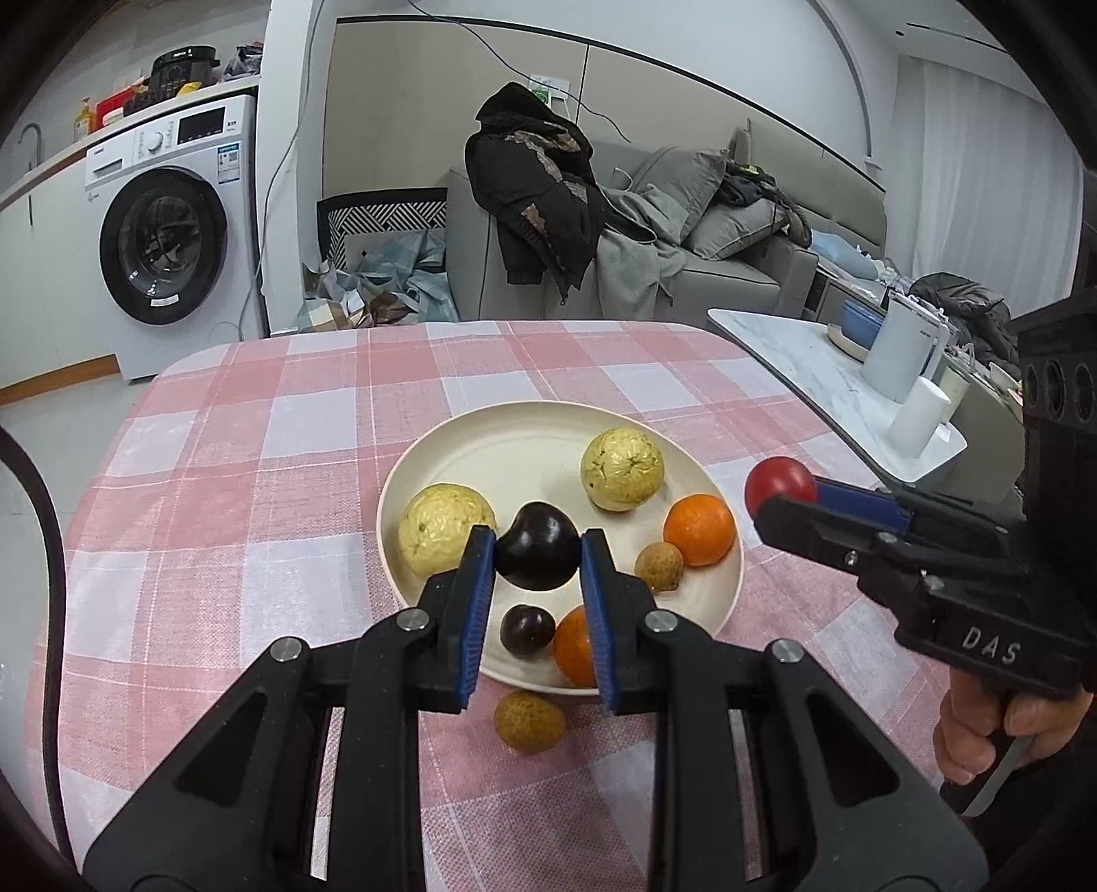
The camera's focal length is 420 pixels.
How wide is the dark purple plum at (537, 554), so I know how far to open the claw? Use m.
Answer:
0.023 m
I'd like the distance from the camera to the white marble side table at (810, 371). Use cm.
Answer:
72.8 cm
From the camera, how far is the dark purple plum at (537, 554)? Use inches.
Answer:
4.5 in
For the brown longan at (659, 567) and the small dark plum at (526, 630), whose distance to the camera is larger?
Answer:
the brown longan
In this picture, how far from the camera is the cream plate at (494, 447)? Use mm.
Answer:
278 mm
